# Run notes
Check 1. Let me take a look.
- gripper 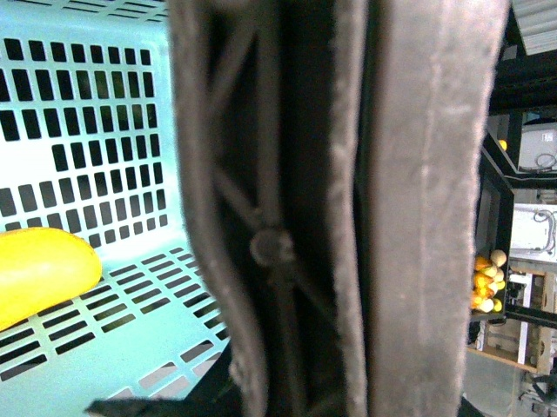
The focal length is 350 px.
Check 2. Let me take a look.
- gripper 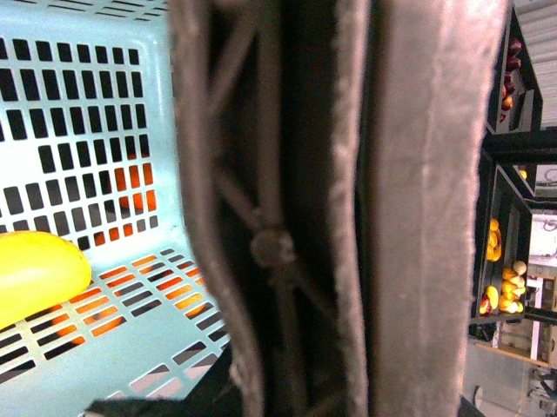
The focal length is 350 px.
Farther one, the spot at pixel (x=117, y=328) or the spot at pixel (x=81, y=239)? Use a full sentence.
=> Between the spot at pixel (x=117, y=328) and the spot at pixel (x=81, y=239), the greater distance from the camera belongs to the spot at pixel (x=81, y=239).
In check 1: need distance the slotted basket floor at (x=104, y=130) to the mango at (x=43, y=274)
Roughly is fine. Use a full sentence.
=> In the real scene, the slotted basket floor at (x=104, y=130) and the mango at (x=43, y=274) are separated by 122 mm, point to point.
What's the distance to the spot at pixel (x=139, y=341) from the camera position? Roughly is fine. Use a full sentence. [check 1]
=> Along the camera's viewing axis, the spot at pixel (x=139, y=341) is 242 mm out.
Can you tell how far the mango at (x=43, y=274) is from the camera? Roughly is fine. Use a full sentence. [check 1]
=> By my estimate, the mango at (x=43, y=274) is 223 mm from the camera.
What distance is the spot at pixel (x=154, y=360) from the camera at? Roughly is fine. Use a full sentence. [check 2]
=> The range from the camera to the spot at pixel (x=154, y=360) is 228 mm.
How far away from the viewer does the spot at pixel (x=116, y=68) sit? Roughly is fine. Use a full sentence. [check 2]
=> The range from the camera to the spot at pixel (x=116, y=68) is 277 mm.
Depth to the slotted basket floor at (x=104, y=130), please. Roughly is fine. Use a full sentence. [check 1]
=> The distance between the lens and the slotted basket floor at (x=104, y=130) is 281 mm.
